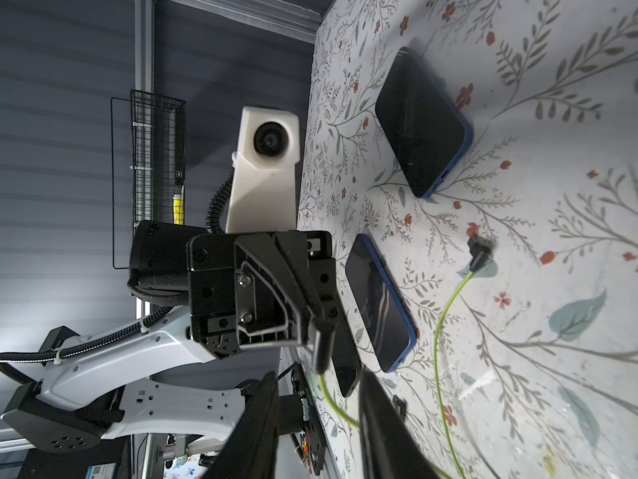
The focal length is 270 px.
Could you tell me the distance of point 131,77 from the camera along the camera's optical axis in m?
0.583

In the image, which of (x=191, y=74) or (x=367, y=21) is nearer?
(x=367, y=21)

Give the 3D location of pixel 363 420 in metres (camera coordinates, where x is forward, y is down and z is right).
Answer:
(0.087, 0.054, 0.014)

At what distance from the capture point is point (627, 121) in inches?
4.73

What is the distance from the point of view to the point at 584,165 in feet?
0.440

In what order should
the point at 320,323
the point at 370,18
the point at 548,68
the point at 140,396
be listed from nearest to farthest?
the point at 320,323
the point at 548,68
the point at 370,18
the point at 140,396

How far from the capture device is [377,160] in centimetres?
33.4

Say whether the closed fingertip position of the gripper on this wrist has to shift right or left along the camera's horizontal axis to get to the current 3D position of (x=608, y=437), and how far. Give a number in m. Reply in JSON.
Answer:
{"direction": "right", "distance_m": 0.131}

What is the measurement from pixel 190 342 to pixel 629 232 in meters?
0.335

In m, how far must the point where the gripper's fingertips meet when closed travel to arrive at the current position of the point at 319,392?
0.443

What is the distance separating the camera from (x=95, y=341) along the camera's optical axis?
0.286 meters

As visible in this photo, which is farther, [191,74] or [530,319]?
[191,74]

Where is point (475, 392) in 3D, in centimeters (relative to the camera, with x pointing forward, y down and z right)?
(18.8, 10.0, 11.0)

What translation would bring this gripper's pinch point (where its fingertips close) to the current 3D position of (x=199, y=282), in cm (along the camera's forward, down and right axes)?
(6.1, -2.6, -7.1)

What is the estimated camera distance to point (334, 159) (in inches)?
18.54

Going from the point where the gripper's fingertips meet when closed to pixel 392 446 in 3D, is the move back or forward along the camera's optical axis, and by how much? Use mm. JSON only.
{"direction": "back", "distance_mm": 32}

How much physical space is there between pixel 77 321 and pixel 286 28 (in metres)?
0.841

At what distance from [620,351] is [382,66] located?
0.331 meters

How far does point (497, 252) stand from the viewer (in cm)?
17.7

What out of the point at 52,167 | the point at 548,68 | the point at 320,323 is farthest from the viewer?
the point at 52,167

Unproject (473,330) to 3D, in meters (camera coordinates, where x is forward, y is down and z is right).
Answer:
(0.192, 0.061, 0.111)

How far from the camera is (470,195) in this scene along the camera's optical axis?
0.200 metres

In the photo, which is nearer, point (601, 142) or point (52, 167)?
point (601, 142)

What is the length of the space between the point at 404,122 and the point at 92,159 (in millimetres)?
675

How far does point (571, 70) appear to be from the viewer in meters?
0.141

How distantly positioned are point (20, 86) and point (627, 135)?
880 mm

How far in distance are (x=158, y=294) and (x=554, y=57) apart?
305 mm
